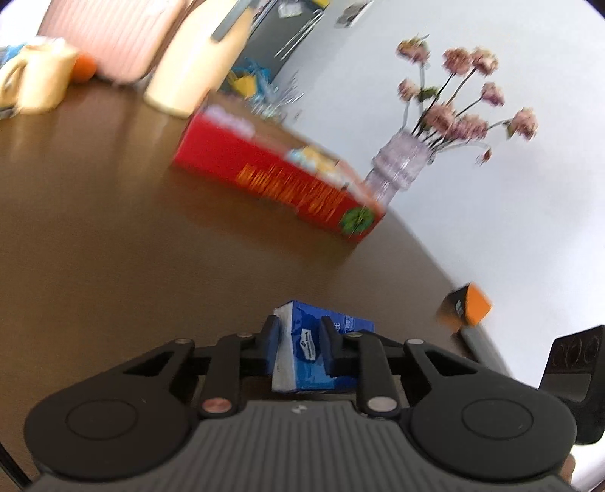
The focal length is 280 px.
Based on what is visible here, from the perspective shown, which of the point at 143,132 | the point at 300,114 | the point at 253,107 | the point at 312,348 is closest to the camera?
the point at 312,348

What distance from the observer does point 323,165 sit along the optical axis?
1.768 feet

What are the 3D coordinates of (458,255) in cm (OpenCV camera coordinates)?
(47.1, 0.9, 75.3)

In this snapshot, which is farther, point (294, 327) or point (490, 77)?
point (490, 77)

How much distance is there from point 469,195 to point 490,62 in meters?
0.42

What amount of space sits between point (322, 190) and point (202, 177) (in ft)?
0.54

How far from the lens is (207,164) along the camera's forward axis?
1.074 feet

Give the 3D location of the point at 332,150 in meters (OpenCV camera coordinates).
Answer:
(0.168, -0.550, 1.452)

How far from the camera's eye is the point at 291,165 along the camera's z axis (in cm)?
35.2

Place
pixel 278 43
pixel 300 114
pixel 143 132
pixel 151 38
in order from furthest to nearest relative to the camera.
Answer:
pixel 278 43 → pixel 300 114 → pixel 151 38 → pixel 143 132

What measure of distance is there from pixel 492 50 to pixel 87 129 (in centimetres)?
130.8

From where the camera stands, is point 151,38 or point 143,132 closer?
point 143,132

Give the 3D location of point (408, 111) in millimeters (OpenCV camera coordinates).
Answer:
(472, -619, 1072)

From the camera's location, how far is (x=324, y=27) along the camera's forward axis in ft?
6.92

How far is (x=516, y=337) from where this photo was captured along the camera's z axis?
546 mm

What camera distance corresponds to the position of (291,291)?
267 mm

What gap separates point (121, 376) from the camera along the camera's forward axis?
61 millimetres

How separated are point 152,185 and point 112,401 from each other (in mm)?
254

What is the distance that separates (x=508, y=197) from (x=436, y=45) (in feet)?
2.94

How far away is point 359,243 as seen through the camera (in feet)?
1.56

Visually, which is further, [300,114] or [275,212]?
[300,114]

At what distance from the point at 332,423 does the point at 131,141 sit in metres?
0.37

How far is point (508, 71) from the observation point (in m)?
0.65
